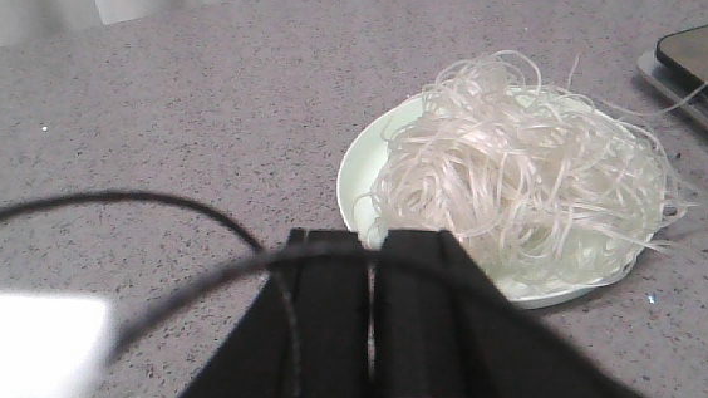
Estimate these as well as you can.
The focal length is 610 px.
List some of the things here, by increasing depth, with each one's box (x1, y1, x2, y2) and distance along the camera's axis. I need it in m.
1. translucent noodle pile: [370, 51, 687, 295], 0.298 m
2. white plate: [336, 95, 598, 309], 0.396 m

